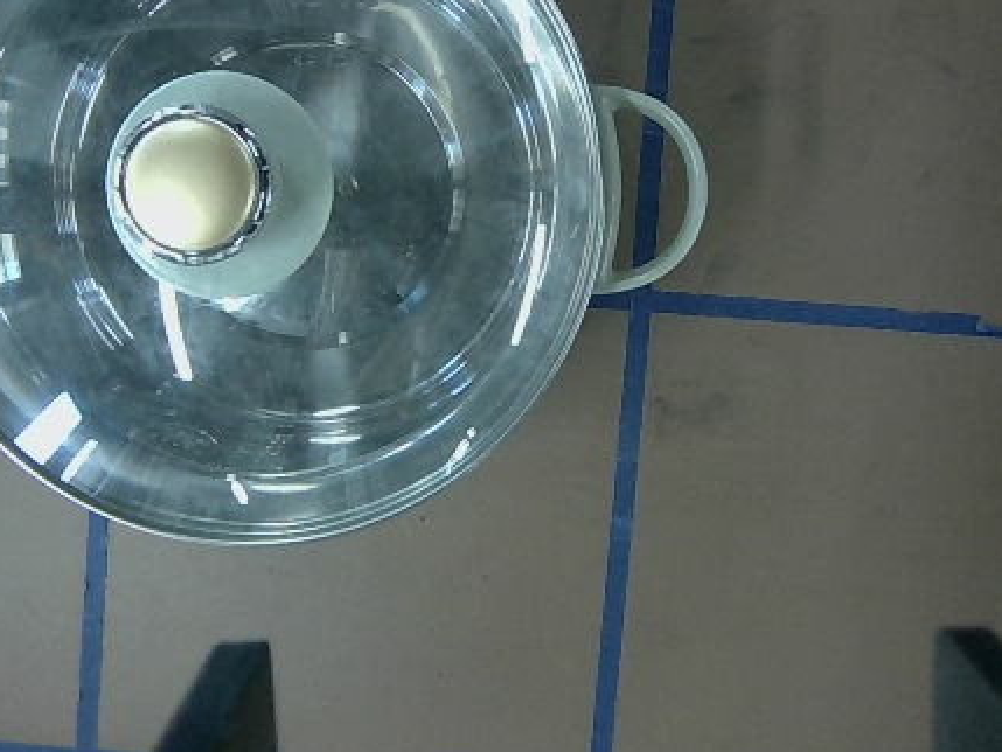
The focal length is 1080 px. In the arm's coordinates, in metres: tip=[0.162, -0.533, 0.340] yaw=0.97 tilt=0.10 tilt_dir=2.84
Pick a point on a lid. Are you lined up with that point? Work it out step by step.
Lid: pixel (246, 188)
Spot straight below the gripper: (565, 382)
Error right in the picture ≈ -0.089 m
Error up in the picture ≈ 0.079 m
Picture right, in the arm's axes = (cos(yaw), sin(yaw)) = (cos(0.97), sin(0.97)) = (0.565, 0.825)
Picture up, in the arm's axes = (-sin(yaw), cos(yaw)) = (-0.825, 0.565)
Move = error right · picture right + error up · picture up = -0.089 · (0.565, 0.825) + 0.079 · (-0.825, 0.565) = (-0.115, -0.029) m
Target = tip + move = (0.162, -0.533) + (-0.115, -0.029) = (0.047, -0.562) m
Length of the move = √((-0.115)² + (-0.029)²) = 0.119 m
Lined up (within 0.02 m)? 0.119 ≥ 0.02, so no
